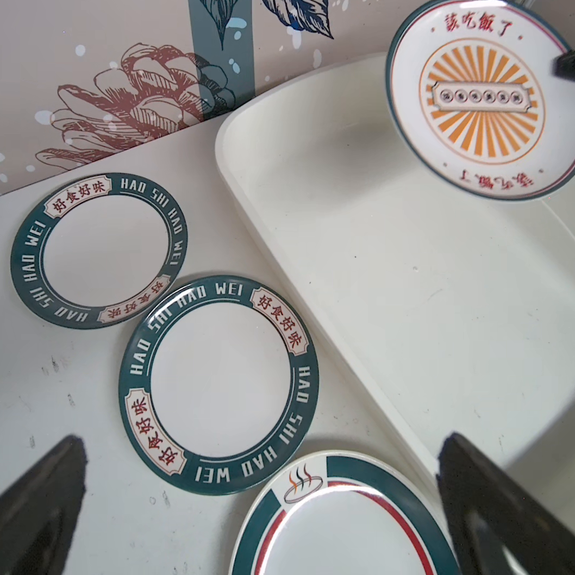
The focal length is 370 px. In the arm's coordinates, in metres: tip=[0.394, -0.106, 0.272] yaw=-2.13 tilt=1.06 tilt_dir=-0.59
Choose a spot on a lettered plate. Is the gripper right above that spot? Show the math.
Lettered plate: at (497, 123)
Going straight down, the gripper lands at: (243, 485)
Gap right in the picture ≈ 0.207 m
Gap up in the picture ≈ 0.239 m
Picture right, in the arm's axes = (cos(yaw), sin(yaw)) = (cos(-2.13), sin(-2.13)) = (-0.531, -0.848)
Picture up, in the arm's axes = (-sin(yaw), cos(yaw)) = (0.848, -0.531)
Move = gap right × picture right + gap up × picture up = 0.207 × (-0.531, -0.848) + 0.239 × (0.848, -0.531) = (0.093, -0.302) m
Goal = tip + move = (0.394, -0.106) + (0.093, -0.302) = (0.487, -0.408) m
Distance to move = √(0.093² + (-0.302)²) = 0.316 m
Lined up (within 0.02 m)? 0.316 ≥ 0.02, so no
